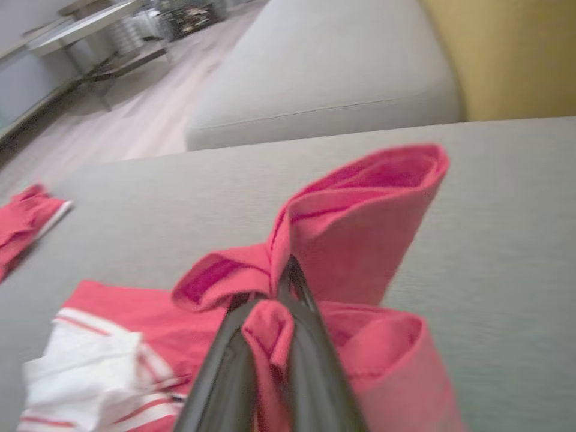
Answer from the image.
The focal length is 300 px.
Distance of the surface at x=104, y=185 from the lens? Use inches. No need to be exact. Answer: 19 inches.
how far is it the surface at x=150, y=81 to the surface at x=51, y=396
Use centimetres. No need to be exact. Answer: 242 centimetres.
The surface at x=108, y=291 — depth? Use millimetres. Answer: 291 millimetres.
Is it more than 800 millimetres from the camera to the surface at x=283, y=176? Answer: No.
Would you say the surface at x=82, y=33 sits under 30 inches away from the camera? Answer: No.
